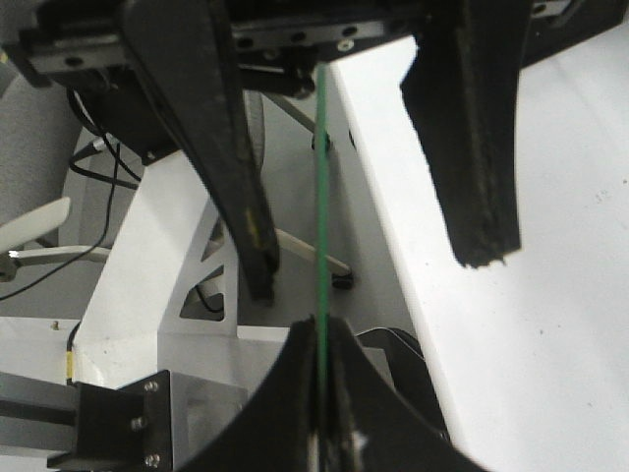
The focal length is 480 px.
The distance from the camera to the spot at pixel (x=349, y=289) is 47 inches.
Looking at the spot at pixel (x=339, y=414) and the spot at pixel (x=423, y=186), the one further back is the spot at pixel (x=423, y=186).
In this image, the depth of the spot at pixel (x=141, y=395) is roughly 14 inches.
